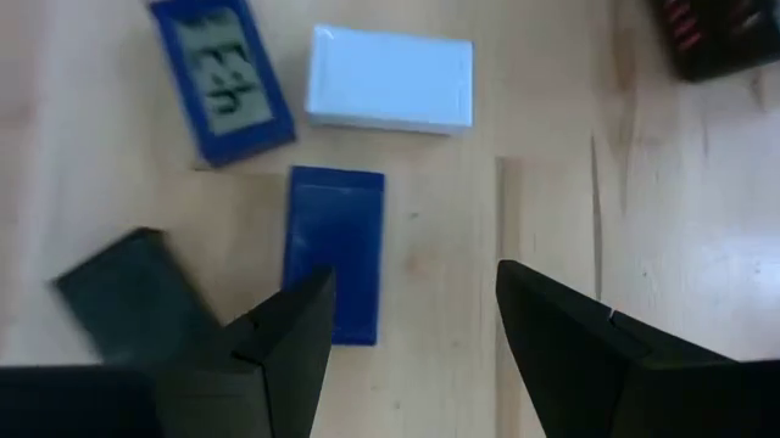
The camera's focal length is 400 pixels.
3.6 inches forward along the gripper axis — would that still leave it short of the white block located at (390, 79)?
no
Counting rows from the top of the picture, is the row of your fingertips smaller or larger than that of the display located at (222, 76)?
larger
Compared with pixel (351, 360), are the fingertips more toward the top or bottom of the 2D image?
top
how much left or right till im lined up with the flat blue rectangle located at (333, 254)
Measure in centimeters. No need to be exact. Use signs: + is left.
+3
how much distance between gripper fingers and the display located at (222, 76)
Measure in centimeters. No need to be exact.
11
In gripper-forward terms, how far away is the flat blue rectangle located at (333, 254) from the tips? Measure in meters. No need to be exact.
0.03
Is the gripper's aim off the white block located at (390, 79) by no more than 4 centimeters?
no
